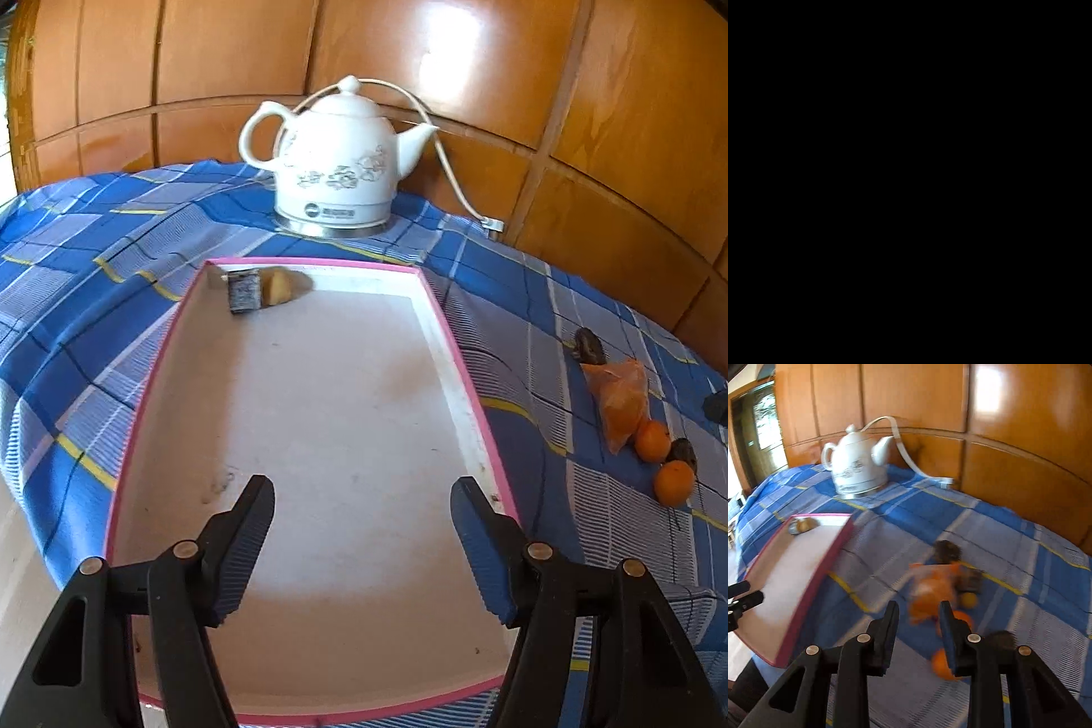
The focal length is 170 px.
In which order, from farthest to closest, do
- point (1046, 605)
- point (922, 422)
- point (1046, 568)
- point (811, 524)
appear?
point (922, 422), point (811, 524), point (1046, 568), point (1046, 605)

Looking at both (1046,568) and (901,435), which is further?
(901,435)

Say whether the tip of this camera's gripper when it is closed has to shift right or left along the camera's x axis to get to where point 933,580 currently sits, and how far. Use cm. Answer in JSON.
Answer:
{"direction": "right", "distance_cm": 2.1}

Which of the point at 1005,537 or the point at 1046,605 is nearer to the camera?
the point at 1046,605

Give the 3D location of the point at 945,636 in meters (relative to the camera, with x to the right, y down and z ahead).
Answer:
(0.019, 0.049, 0.083)

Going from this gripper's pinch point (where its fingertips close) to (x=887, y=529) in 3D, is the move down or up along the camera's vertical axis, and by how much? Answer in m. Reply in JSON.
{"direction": "up", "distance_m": 0.078}

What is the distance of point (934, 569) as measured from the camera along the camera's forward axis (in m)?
0.20

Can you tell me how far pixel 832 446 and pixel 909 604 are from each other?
464 mm

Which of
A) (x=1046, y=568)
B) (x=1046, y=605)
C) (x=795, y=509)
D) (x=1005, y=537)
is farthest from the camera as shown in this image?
(x=795, y=509)

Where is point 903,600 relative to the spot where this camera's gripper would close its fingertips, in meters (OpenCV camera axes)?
(-0.016, 0.028, 0.105)

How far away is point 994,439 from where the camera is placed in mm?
319

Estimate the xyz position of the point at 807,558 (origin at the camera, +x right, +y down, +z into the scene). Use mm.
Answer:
(-195, 20, 285)

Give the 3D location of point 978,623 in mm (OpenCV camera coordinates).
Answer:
(92, 102, 201)

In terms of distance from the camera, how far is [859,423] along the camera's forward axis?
0.51 m

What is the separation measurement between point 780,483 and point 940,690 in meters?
1.02

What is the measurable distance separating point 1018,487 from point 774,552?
59.9cm

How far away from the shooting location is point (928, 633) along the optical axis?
7.69 inches

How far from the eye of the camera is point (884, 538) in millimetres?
316

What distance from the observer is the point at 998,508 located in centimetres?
38.4

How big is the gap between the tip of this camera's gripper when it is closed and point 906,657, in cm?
9.8

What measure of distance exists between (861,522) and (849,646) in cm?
29.8

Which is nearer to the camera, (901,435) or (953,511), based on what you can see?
(953,511)

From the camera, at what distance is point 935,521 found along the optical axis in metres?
0.35

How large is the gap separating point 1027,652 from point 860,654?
0.257 feet

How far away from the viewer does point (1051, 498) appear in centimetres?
30.2

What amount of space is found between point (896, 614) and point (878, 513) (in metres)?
0.29

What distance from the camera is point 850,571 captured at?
24.9 cm
